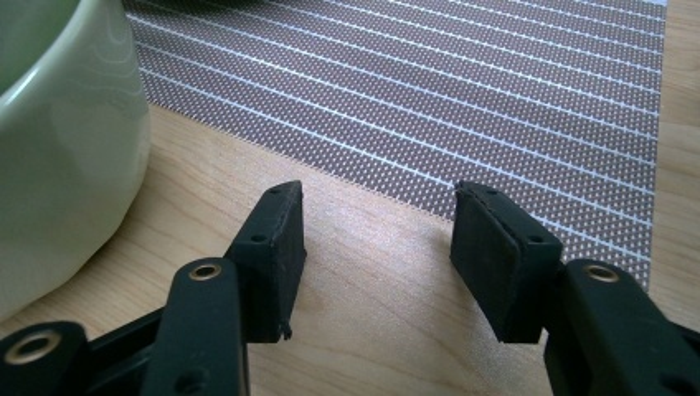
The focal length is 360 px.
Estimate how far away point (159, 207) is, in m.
0.118
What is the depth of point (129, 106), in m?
0.083
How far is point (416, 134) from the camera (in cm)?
13.2
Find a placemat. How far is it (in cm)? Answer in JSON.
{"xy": [416, 94], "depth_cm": 14.2}
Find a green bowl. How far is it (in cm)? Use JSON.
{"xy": [73, 108], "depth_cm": 6.5}
